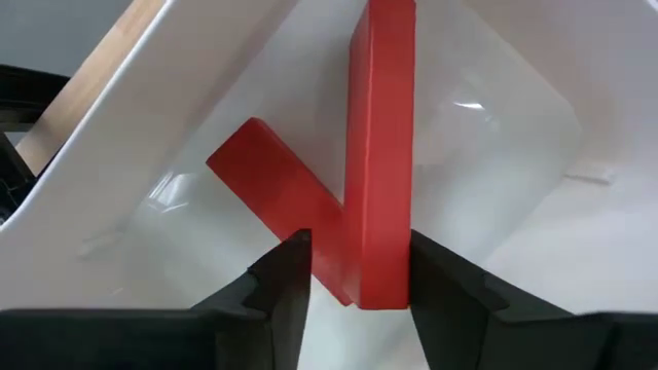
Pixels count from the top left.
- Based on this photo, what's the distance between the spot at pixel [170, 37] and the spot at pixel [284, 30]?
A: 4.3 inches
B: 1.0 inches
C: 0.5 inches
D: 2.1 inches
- D
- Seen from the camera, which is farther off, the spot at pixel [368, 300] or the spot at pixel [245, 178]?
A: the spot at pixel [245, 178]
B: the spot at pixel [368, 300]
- A
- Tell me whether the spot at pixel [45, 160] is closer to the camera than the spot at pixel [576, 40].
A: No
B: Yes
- A
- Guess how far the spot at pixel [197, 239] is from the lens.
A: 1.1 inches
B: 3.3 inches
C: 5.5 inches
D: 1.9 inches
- C
